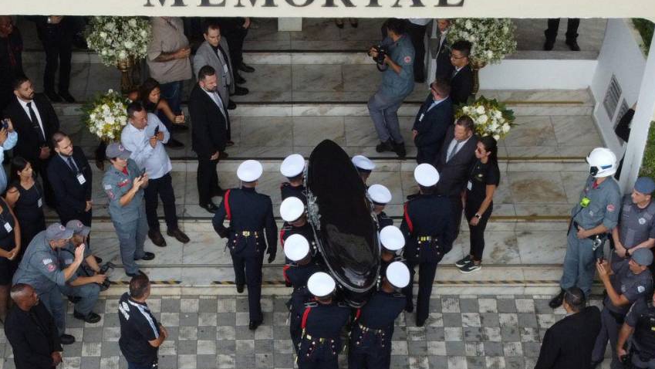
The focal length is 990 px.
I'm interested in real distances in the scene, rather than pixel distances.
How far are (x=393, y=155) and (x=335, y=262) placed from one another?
2657 millimetres

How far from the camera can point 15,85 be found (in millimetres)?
9178

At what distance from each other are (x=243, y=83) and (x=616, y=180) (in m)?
4.39

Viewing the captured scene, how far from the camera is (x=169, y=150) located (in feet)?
35.1

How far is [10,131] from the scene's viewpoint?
9.09 metres

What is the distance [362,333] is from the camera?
801cm

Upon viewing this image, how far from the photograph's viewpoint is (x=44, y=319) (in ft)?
25.7

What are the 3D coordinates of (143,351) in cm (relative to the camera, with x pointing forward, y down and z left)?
(792, 134, 148)

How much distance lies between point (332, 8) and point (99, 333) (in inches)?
149

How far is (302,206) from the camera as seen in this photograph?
8551 mm

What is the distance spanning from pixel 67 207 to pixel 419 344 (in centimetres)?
354

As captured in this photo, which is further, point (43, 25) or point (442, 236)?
point (43, 25)

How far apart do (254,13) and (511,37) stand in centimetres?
336

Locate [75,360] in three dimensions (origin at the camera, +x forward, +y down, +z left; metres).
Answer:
(9.05, 1.61, 2.31)

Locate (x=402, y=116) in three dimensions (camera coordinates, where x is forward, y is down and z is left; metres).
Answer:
(11.27, -0.77, -0.85)

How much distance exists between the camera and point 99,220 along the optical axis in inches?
395

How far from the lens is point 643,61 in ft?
33.4

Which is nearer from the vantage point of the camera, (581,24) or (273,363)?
(273,363)

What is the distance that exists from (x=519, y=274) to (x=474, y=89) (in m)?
2.08

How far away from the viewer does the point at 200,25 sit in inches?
460
